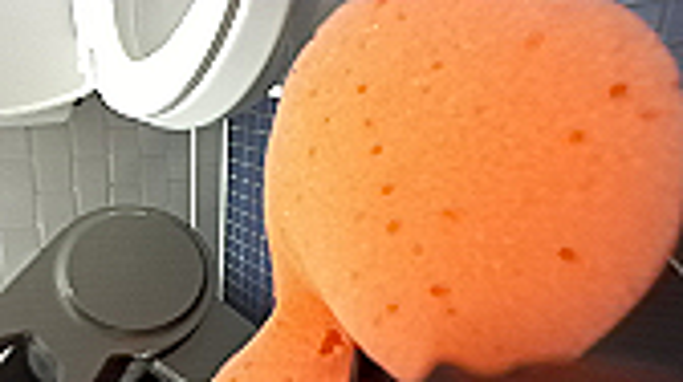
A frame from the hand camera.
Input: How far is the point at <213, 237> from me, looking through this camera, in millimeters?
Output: 1200 mm
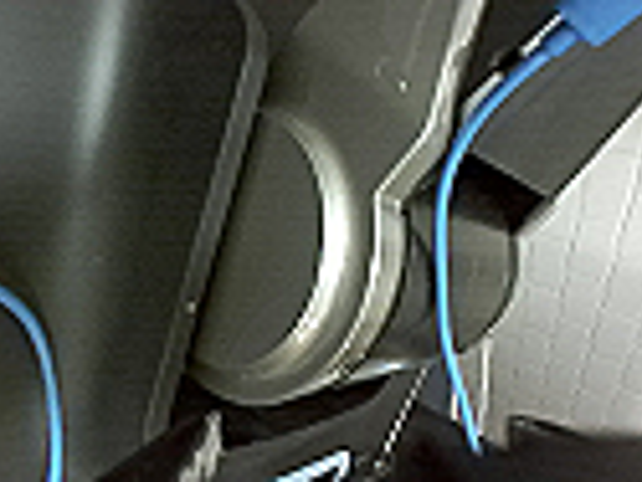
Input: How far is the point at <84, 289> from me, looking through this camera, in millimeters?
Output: 166 mm
